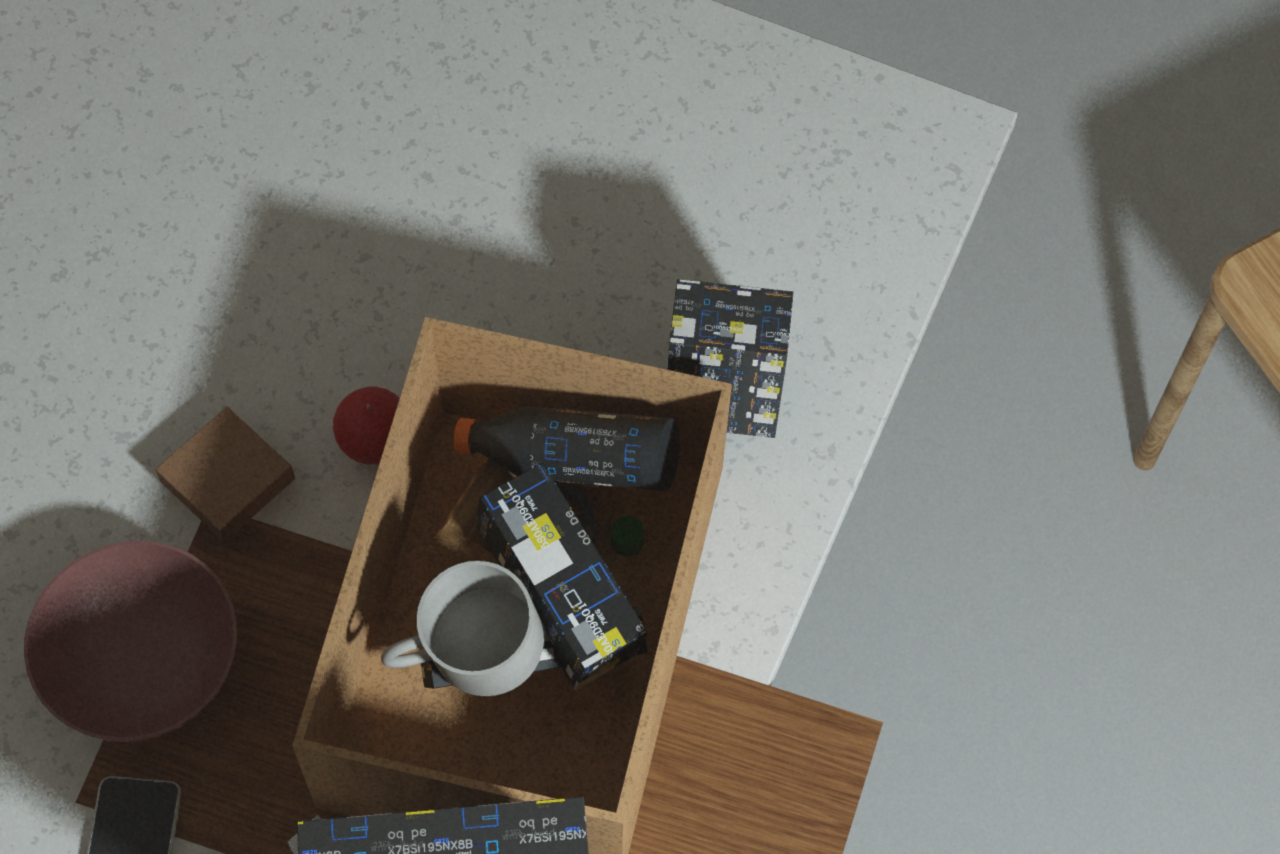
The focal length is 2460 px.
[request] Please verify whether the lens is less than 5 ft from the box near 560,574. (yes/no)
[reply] No.
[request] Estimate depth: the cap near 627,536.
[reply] Approximately 6.9 ft.
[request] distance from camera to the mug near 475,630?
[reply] Approximately 6.5 ft.
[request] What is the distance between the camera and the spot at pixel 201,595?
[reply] Approximately 6.8 ft.
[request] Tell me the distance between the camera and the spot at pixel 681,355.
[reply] Approximately 6.8 ft.
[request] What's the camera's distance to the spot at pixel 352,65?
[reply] Approximately 7.7 ft.
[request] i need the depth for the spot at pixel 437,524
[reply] Approximately 7.0 ft.
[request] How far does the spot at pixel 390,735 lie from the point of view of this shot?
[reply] Approximately 6.8 ft.
